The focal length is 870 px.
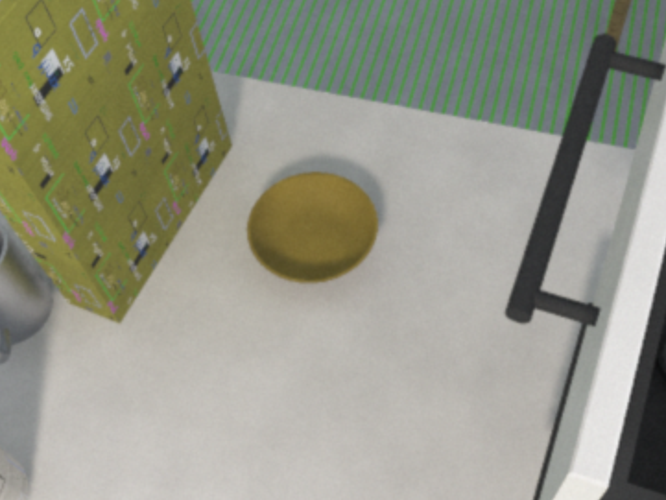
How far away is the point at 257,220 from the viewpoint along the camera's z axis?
2.410ft

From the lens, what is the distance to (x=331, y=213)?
2.462 ft

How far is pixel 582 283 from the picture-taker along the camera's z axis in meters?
0.70

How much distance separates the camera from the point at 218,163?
0.78 m

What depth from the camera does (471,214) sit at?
2.441 ft

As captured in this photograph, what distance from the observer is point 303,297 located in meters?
0.71

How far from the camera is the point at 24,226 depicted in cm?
61.3

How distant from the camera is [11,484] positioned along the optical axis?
61.8 cm

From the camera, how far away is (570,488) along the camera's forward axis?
0.868 ft
